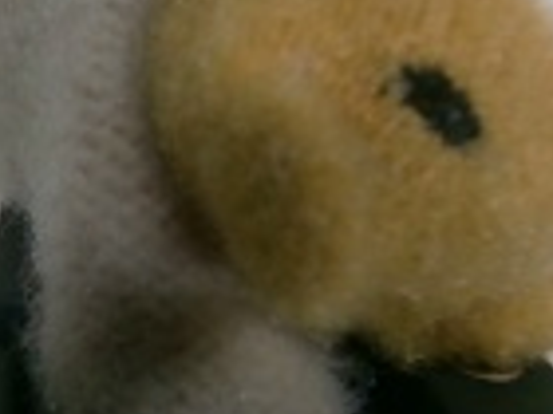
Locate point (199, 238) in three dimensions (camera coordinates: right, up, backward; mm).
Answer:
(-6, -3, -69)

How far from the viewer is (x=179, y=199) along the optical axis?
6.9 cm

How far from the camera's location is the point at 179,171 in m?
0.07

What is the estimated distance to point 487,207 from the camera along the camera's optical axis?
6.8 centimetres

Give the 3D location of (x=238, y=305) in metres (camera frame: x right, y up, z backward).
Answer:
(-0.003, -0.008, -0.070)

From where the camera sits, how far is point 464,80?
0.07 m

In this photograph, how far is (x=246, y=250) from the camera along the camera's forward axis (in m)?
0.07

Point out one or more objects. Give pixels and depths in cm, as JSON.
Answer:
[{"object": "plush toy", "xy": [215, 179], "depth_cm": 6.7}]

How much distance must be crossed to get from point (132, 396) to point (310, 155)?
0.02 meters

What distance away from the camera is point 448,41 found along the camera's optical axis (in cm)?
6.7

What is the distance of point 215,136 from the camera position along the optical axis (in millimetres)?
66

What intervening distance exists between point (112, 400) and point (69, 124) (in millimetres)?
23

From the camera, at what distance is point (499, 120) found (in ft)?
0.22

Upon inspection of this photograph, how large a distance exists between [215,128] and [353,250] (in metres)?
0.01
